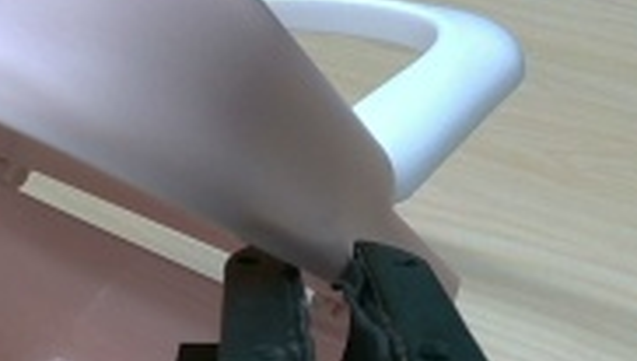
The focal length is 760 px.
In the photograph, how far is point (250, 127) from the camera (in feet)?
0.279

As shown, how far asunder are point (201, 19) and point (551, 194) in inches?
13.94

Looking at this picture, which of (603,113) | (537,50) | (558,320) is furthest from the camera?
(537,50)

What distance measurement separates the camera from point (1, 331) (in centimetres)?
33.2

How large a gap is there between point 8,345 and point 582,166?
12.08 inches

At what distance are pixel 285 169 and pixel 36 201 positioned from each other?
0.191 metres

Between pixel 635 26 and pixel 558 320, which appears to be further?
pixel 635 26

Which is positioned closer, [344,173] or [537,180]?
[344,173]

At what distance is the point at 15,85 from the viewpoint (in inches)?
2.89

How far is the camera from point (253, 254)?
107 millimetres

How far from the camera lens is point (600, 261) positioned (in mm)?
374

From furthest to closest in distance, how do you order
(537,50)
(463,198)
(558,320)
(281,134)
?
(537,50), (463,198), (558,320), (281,134)

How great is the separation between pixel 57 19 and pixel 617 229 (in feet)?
1.177

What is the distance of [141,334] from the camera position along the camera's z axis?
0.289 meters

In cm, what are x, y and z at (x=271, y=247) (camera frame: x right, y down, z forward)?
(-0.6, 0.8, 9.2)

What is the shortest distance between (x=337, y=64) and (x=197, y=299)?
29.6 cm

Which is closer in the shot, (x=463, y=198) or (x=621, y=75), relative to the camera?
(x=463, y=198)

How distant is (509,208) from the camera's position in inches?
15.92

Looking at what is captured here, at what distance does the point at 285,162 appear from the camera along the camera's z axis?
0.090 meters

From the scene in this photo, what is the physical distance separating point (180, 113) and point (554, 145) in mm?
382

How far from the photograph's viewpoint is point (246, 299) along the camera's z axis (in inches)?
3.52

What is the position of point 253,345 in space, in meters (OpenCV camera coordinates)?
(-0.007, 0.017, 0.079)

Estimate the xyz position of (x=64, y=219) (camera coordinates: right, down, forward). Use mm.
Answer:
(-86, 13, 251)
